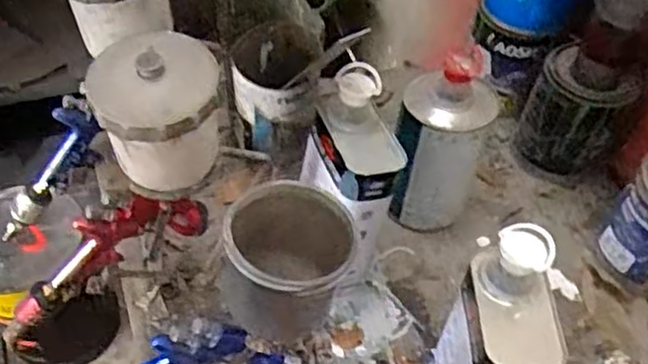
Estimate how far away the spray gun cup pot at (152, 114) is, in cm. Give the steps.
Endpoints: (158, 32), (158, 196)
Physical span ≈ 13.4 cm
Span in the image = 196 − 32 = 164 px
Focal length ≈ 700 px
Depth = focal length × physical span ÷ span in the image = 700 × 13.4 ÷ 164 = 57.2 cm
